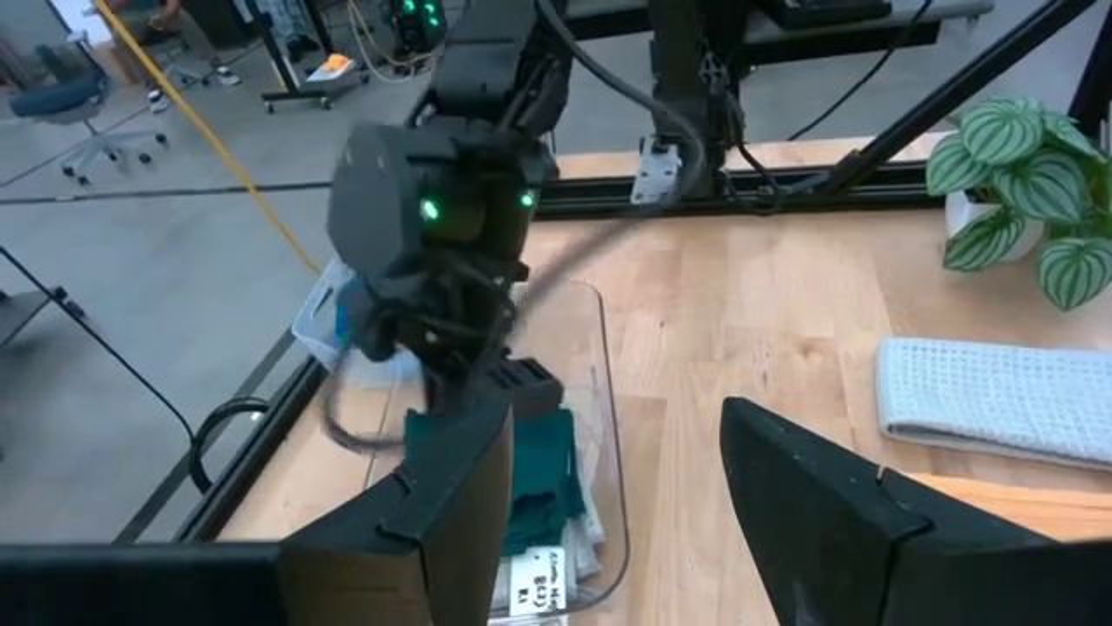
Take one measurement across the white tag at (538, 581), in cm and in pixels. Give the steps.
Real size ≈ 3.4 cm
Edge pixels: (511, 581), (565, 581)
Size in the image = 565 - 511 = 54 px
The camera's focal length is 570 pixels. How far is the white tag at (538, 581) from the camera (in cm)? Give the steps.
Distance = focal length * real size / size in the image = 570 * 3.4 / 54 = 35.9 cm
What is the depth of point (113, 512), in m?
1.59
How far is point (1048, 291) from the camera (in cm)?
43.9
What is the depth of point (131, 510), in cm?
158.2
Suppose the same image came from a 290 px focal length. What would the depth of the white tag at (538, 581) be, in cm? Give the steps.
Distance = focal length * real size / size in the image = 290 * 3.4 / 54 = 18.3 cm
